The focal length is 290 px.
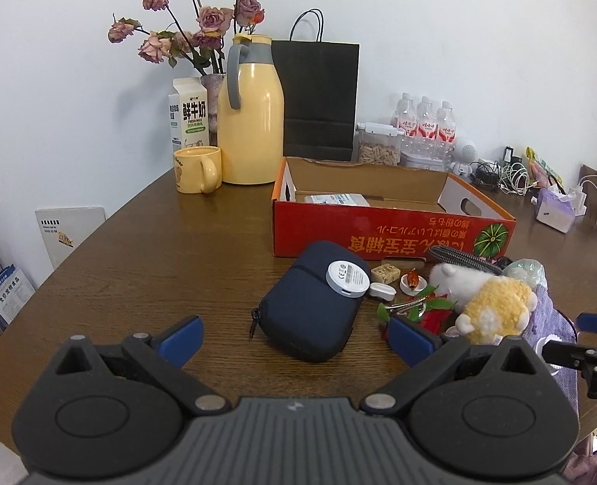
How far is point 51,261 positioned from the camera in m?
0.967

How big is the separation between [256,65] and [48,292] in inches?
20.22

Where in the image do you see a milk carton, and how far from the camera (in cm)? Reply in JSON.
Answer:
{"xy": [188, 111], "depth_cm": 57.0}

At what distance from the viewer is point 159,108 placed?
722 millimetres

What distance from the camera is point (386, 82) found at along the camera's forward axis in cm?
69.7

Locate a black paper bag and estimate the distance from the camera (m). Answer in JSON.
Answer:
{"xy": [318, 99], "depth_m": 0.630}

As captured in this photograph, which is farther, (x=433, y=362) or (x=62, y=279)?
(x=62, y=279)

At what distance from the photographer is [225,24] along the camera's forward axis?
473mm

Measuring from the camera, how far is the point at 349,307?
23.9 centimetres

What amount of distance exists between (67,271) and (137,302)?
0.141m

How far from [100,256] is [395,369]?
37.6 cm

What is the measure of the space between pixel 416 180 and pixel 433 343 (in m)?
0.486

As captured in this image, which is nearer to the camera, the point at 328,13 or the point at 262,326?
the point at 262,326

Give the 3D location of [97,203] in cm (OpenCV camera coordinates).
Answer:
(-72.1, -14.1, 85.8)

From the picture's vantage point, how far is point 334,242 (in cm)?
31.0

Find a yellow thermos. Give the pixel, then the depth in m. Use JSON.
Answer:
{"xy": [251, 115], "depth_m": 0.512}

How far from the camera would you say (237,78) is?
0.448m

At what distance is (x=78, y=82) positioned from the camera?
0.647 metres

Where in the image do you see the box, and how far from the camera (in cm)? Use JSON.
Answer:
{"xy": [392, 230], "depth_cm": 32.2}

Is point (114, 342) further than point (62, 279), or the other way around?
point (62, 279)

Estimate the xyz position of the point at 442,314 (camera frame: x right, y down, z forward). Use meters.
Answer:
(0.114, 0.057, 0.206)
